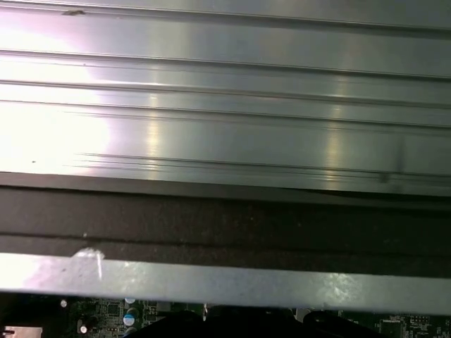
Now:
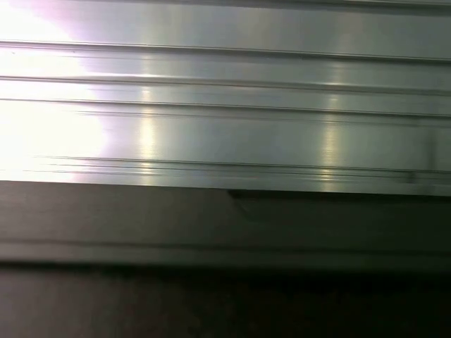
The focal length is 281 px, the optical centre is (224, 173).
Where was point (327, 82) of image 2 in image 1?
[334, 94]
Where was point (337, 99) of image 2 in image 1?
[341, 109]
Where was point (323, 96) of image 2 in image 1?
[330, 106]
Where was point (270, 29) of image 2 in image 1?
[287, 47]
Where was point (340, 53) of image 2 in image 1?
[345, 70]
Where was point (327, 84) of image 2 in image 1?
[334, 95]
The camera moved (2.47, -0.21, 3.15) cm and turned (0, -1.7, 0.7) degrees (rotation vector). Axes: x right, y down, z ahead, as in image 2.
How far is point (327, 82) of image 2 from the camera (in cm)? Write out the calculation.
In image 1: (334, 94)
Lens distortion: small
Corrected for the turn = (334, 94) rotated by (0, 1.7, -0.7) degrees = (343, 92)
Shift in x = 343 - 327 = 16 px
Pixels from centre = 343 - 224 = 119 px
Depth = (focal length · move right - pixels from centre · move ahead) / shift = (281 · 2.47 - 119 · 3.15) / 16 = (694.07 - 374.85) / 16 = 319.22 / 16 = 20.0 cm
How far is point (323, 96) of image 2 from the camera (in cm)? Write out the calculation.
In image 1: (330, 106)
Lens distortion: small
Corrected for the turn = (330, 106) rotated by (0, 1.7, -0.7) degrees = (339, 104)
Shift in x = 339 - 323 = 16 px
Pixels from centre = 339 - 224 = 115 px
Depth = (focal length · move right - pixels from centre · move ahead) / shift = (281 · 2.47 - 115 · 3.15) / 16 = (694.07 - 362.25) / 16 = 331.82 / 16 = 20.7 cm
